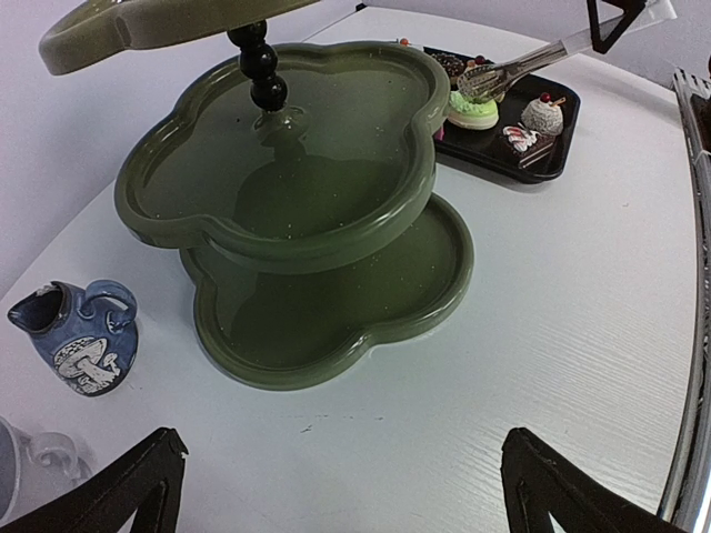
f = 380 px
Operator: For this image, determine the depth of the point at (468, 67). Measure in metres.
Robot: Roughly 0.475 metres from the viewpoint.
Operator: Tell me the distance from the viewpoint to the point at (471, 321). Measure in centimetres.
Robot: 28.6 centimetres, roughly.
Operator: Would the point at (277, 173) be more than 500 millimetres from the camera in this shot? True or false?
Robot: false
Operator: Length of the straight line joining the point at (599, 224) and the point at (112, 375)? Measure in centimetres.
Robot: About 48.4 centimetres, straight-line.
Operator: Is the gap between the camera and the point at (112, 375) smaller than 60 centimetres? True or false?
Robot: true
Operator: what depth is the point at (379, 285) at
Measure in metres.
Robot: About 0.310 metres from the camera.
